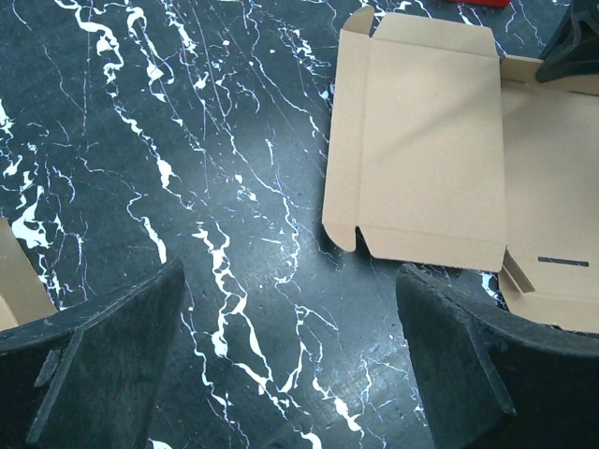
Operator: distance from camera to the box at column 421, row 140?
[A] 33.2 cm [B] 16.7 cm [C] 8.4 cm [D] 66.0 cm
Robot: [A]
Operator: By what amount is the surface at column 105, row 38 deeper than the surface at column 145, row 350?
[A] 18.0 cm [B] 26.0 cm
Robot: [B]
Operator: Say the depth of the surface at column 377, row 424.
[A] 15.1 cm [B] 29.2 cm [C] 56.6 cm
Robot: [B]
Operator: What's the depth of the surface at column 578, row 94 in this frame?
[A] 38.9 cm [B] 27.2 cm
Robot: [A]
